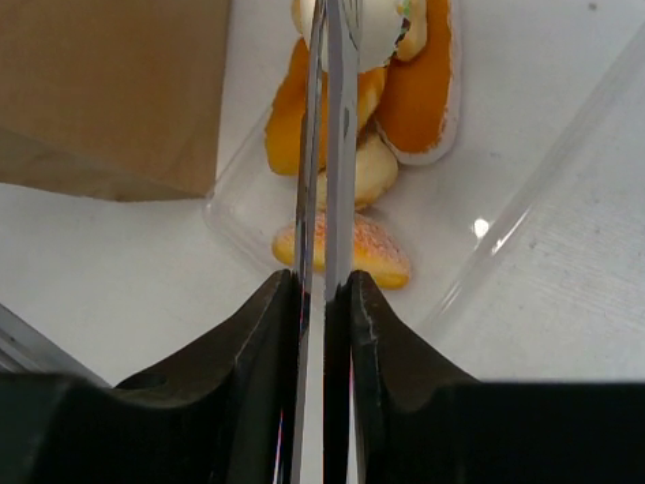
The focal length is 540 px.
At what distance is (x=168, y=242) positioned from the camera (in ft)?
1.750

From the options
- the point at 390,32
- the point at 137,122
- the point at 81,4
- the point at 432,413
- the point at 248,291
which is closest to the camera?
the point at 432,413

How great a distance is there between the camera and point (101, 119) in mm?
379

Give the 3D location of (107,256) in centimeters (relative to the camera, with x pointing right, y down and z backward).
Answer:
(-22.2, 1.5, -56.0)

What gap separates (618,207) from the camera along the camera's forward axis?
38.3 cm

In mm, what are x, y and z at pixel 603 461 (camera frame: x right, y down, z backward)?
(16, 13, -31)

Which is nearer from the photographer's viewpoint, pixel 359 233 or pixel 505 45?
pixel 359 233

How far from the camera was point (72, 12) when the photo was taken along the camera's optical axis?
1.109ft

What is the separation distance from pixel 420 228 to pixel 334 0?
32.6cm

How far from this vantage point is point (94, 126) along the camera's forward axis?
0.375 metres

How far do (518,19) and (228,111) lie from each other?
278mm

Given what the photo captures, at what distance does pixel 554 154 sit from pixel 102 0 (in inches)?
13.58

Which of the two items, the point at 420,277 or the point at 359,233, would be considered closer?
the point at 359,233

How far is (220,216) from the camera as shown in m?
0.514

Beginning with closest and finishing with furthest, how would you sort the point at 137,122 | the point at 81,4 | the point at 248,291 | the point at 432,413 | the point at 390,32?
1. the point at 432,413
2. the point at 390,32
3. the point at 81,4
4. the point at 137,122
5. the point at 248,291

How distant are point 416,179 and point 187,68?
218 mm

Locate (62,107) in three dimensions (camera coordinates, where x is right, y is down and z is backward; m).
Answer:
(-0.169, -0.088, -0.349)

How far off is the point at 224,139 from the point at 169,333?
0.193 metres

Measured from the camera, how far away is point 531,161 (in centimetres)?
41.1

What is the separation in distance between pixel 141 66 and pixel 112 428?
16.13 inches

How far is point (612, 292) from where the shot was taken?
37.8 centimetres

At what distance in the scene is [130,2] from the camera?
382mm

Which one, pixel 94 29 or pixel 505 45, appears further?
pixel 505 45
